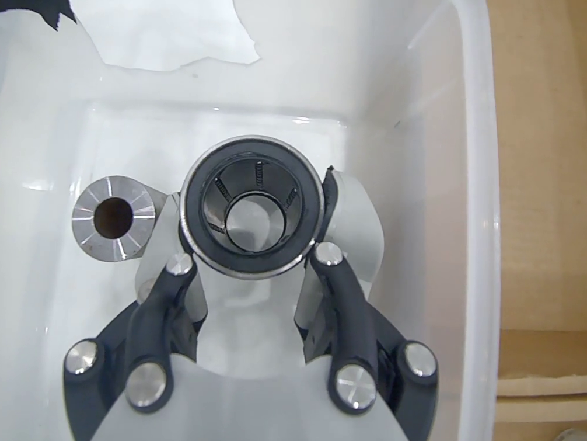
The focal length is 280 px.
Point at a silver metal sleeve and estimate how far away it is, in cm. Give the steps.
Position in the image: (112, 224)
Opposite edges: (94, 258), (132, 178)
Span in pixels = sqrt((132 - 94)^2 + (258 - 178)^2) = 89 px
True span: about 3.8 cm
Distance from the camera = focal length * true span / span in pixels = 280 * 3.8 / 89 = 12.0 cm
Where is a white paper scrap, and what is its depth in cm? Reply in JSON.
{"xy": [162, 28], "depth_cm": 11.7}
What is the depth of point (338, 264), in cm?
8.7
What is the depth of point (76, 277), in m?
0.166
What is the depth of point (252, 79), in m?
0.149
